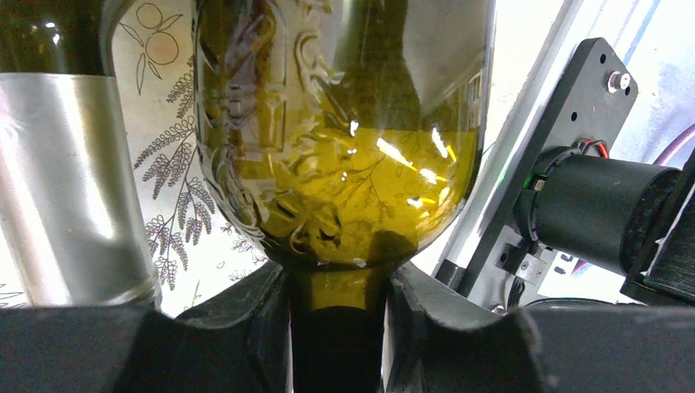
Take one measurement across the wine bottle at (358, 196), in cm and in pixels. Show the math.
True size ≈ 6.3 cm
Edges: (213, 196), (466, 196)
Apparent size = 466 - 213 = 253 px
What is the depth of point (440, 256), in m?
0.220
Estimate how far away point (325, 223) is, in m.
0.079
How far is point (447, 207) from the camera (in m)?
0.087
